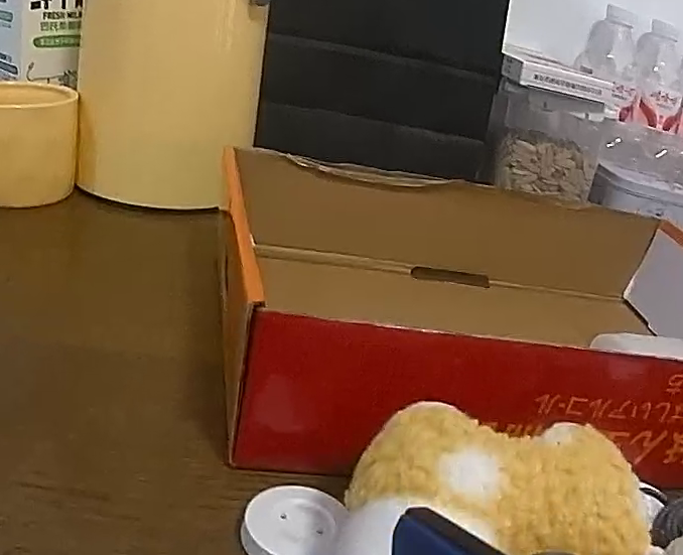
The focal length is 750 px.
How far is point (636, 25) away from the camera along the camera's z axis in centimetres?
78.2

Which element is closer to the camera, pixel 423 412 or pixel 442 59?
pixel 423 412

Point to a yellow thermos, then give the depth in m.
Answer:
(175,10), 0.488 m

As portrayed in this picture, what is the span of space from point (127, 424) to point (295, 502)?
0.277 ft

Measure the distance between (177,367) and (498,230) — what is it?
260 millimetres

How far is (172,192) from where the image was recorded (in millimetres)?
535

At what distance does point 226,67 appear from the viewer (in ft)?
1.708

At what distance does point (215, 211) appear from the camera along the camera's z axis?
1.833ft

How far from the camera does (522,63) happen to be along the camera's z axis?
2.070ft

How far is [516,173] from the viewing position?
27.78 inches

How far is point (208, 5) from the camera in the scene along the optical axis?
49.3cm

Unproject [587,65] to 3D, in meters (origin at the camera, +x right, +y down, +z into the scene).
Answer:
(0.282, -0.231, 0.785)

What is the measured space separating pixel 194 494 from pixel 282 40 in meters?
0.479

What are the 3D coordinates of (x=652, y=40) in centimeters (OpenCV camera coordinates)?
(36.5, -26.5, 77.9)

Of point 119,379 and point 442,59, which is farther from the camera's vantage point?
point 442,59

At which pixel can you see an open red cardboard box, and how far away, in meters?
(513, 383), 0.287 meters

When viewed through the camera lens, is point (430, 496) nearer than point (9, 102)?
Yes

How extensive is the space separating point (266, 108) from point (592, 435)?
49.6 centimetres

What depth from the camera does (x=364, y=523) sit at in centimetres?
20.7
